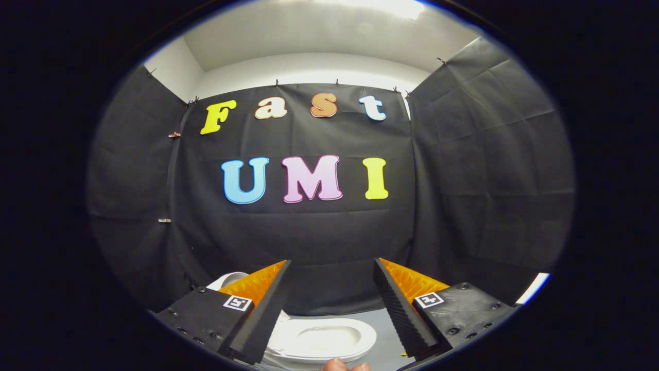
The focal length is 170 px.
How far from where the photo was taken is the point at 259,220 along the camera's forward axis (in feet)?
3.054

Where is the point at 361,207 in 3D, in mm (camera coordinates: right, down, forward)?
(169, 137, 1027)

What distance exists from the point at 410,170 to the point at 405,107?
63.6 cm

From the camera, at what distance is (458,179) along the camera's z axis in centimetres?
70.6

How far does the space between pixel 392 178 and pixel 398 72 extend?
5.313 feet

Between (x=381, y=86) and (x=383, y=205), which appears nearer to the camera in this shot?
(x=383, y=205)

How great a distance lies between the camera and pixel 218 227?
0.872 meters

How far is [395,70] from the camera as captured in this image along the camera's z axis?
54.79 inches

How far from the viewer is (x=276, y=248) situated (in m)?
0.936

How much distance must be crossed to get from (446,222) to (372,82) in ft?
4.827

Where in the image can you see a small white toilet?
(322, 338)

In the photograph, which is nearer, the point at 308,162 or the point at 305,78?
the point at 308,162

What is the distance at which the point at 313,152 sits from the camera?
1036mm

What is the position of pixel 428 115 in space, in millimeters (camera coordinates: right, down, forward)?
(632, -565, 878)

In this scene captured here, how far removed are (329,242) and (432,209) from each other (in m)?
0.701

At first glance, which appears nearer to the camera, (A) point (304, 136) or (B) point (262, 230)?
(B) point (262, 230)

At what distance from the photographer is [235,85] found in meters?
1.045

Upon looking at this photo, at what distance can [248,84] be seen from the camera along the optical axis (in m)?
1.061
